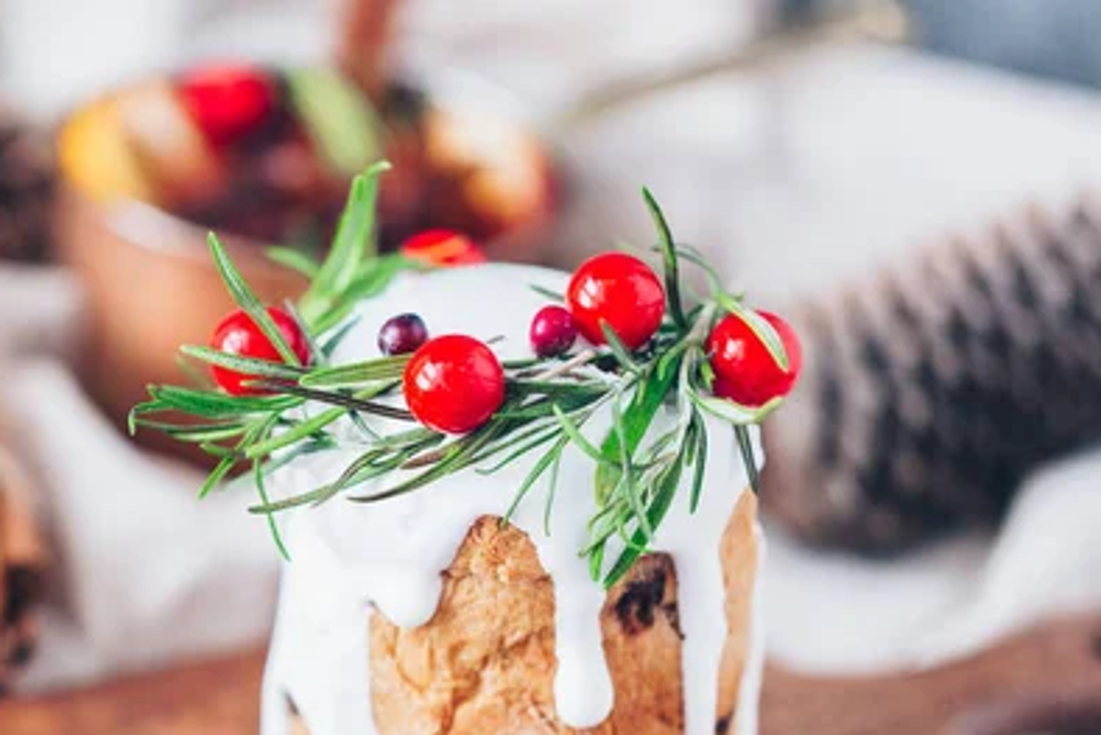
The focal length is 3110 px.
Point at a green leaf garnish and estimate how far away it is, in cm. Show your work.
Pixel: (507, 434)
Edge pixels: (155, 389), (758, 423)
Apparent size = √((758 - 155)² + (423 - 389)²) = 604 px
Actual size ≈ 8.4 cm
Distance = focal length × actual size / apparent size = 3110 × 8.4 / 604 = 43.3 cm
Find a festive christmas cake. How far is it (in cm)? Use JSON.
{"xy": [501, 563], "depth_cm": 44.5}
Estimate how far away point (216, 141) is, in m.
0.640
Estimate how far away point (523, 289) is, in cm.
45.3
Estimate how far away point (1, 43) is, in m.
0.739
